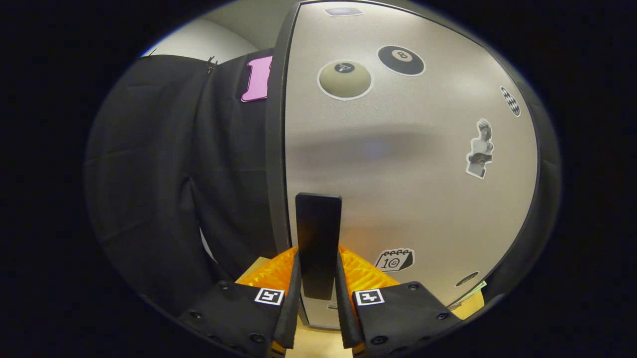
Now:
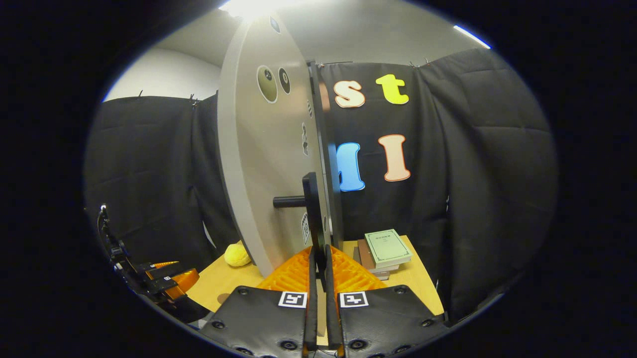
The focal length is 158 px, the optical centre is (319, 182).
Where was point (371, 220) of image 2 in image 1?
hidden
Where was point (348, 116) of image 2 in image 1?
hidden
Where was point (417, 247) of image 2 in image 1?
hidden
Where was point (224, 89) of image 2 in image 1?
moved
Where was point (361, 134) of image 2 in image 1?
hidden
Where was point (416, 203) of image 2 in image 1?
hidden
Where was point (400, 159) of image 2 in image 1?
hidden
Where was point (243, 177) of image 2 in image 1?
moved
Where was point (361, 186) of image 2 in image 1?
hidden
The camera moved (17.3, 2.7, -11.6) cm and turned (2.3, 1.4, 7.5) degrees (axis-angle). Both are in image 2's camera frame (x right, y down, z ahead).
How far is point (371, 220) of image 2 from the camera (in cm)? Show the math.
In image 1: hidden, so can't triangulate
Estimated depth ≈ 92.5 cm
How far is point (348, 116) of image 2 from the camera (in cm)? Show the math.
In image 1: hidden, so can't triangulate
Estimated depth ≈ 84.2 cm
